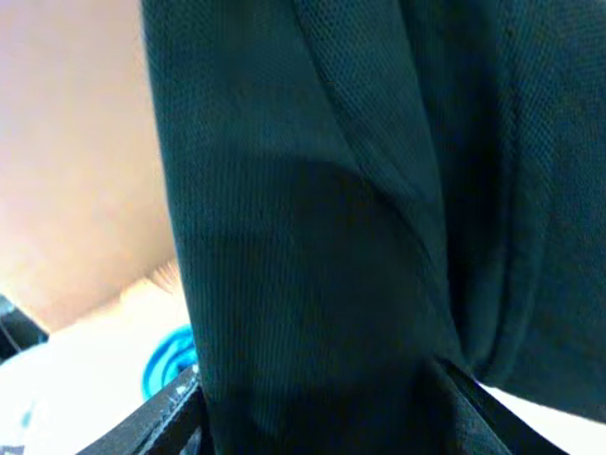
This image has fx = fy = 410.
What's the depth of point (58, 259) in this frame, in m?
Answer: about 0.695 metres
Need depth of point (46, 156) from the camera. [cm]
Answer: about 62.1 centimetres
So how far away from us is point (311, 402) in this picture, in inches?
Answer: about 3.2 inches
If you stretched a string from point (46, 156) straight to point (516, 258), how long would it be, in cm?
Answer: about 68.5 centimetres
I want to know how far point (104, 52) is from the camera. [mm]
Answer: about 593 millimetres
